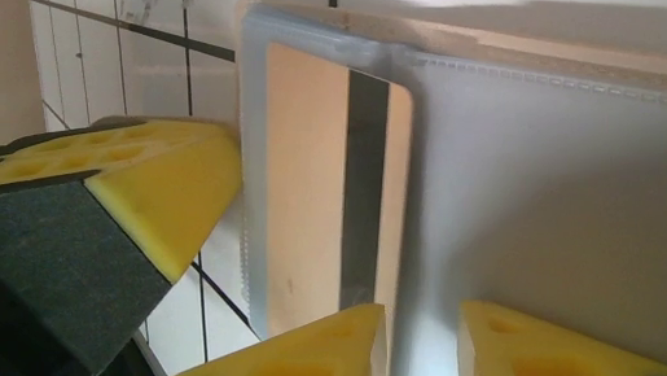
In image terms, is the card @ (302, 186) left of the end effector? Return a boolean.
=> true
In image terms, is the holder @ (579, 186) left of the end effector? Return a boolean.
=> false
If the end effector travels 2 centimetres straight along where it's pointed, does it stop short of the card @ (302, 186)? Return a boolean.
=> true
